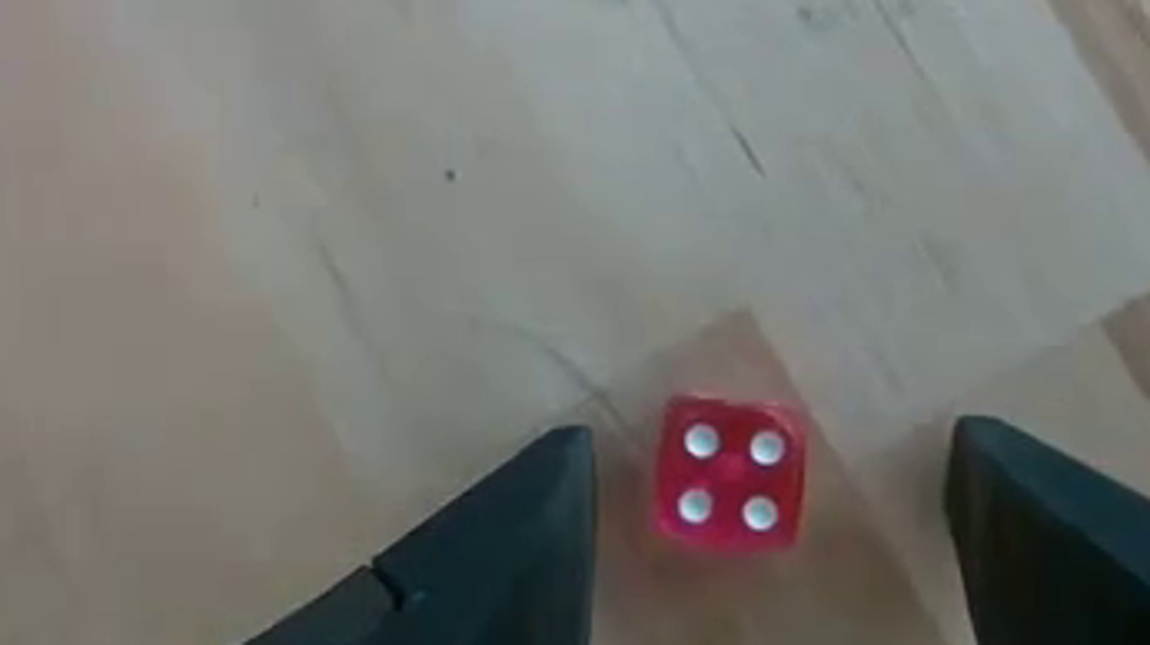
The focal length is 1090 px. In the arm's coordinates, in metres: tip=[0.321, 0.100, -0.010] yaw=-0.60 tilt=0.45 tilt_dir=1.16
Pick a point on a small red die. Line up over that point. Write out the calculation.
Small red die: at (732, 467)
Going straight down, the gripper lands at: (796, 486)
Gap right in the picture ≈ -0.006 m
Gap up in the picture ≈ 0.002 m
Picture right, in the arm's axes = (cos(yaw), sin(yaw)) = (cos(-0.60), sin(-0.60)) = (0.825, -0.565)
Picture up, in the arm's axes = (-sin(yaw), cos(yaw)) = (0.565, 0.825)
Move = gap right * picture right + gap up * picture up = -0.006 * (0.825, -0.565) + 0.002 * (0.565, 0.825) = (-0.004, 0.005) m
Goal = tip + move = (0.321, 0.100) + (-0.004, 0.005) = (0.317, 0.105) m
Length of the move = sqrt((-0.004)^2 + 0.005^2) = 0.006 m
Lined up before moving (within 0.02 m)? 0.006 < 0.02, so yes
